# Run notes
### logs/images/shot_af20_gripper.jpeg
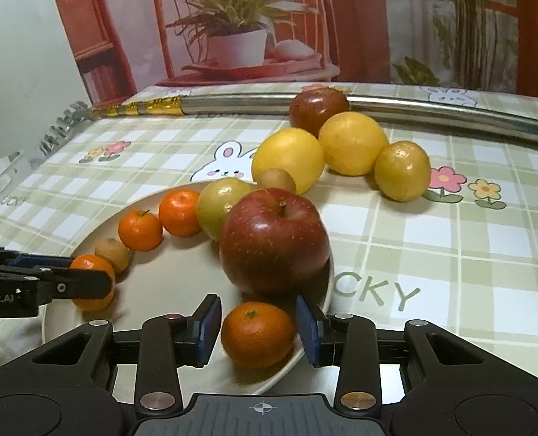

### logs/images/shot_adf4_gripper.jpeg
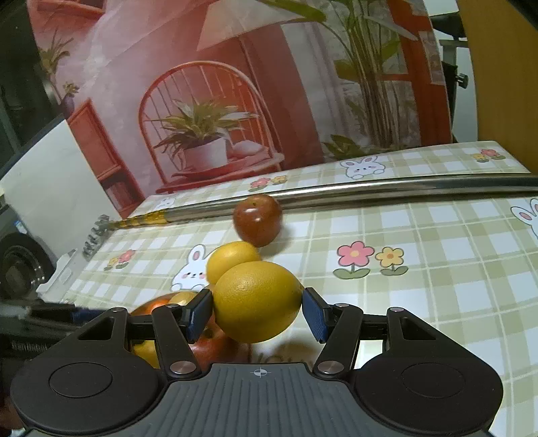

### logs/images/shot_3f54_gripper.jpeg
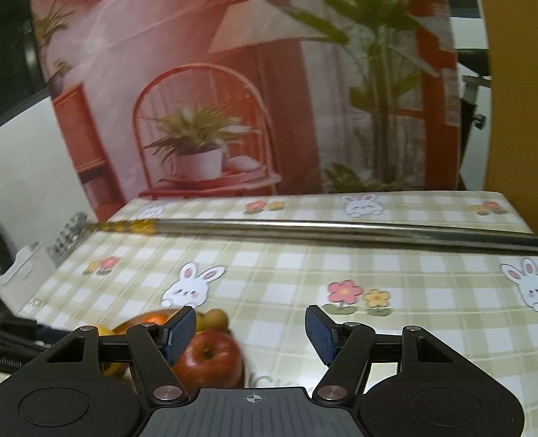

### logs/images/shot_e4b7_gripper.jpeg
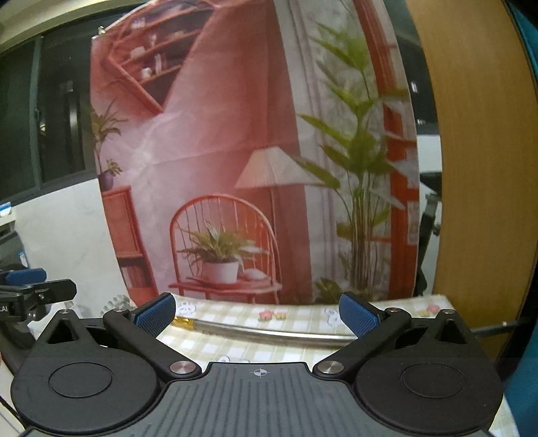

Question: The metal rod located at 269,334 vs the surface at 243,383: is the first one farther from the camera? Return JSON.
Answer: {"estimate": true}

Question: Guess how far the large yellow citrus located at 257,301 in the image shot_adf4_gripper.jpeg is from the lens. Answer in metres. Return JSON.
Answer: {"estimate_m": 0.123}

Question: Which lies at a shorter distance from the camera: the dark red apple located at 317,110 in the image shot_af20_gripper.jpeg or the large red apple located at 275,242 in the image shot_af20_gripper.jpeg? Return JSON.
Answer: {"estimate": "large red apple"}

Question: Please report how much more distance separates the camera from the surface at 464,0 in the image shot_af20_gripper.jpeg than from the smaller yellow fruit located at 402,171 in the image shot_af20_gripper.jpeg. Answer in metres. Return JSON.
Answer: {"estimate_m": 0.236}

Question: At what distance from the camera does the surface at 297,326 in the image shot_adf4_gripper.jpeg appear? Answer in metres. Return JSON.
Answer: {"estimate_m": 0.220}

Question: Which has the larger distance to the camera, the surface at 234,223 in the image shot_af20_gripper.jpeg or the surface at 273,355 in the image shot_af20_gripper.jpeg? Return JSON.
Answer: {"estimate": "surface at 234,223 in the image shot_af20_gripper.jpeg"}

